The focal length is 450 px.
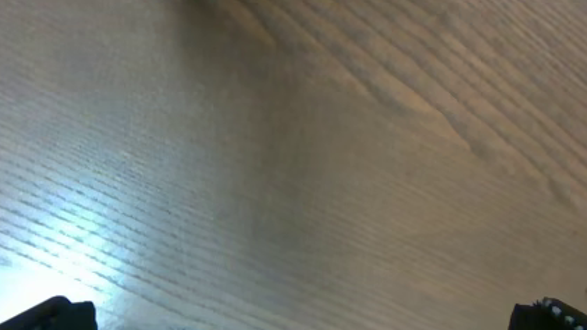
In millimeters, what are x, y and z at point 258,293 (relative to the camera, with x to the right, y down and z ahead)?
(-23, 86, 303)

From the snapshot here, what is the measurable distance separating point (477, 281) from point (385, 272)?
0.081 meters

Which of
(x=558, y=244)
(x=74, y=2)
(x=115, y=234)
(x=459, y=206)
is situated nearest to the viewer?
(x=74, y=2)

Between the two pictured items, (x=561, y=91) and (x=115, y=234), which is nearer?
(x=115, y=234)

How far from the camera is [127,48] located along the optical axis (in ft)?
0.850

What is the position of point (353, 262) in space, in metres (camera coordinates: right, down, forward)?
(0.042, 0.068, 0.317)

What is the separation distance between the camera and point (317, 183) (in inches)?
11.85

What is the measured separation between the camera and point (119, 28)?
256 millimetres

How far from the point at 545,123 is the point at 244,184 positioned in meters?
0.234

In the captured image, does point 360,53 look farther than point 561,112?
No

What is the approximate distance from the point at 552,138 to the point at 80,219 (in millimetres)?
338

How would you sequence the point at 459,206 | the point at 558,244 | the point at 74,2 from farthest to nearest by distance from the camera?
the point at 558,244
the point at 459,206
the point at 74,2

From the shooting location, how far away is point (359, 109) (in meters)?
0.300

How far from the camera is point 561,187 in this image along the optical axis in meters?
0.353

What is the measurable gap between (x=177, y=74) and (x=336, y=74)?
0.325ft

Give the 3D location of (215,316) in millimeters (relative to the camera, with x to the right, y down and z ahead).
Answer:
(-51, 100, 298)

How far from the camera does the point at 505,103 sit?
0.328 meters

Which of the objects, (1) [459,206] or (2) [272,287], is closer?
(2) [272,287]

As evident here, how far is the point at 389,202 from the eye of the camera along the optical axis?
0.317 metres

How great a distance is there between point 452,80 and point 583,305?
0.238m

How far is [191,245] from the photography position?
28.6 cm

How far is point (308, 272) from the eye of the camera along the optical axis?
0.310 m
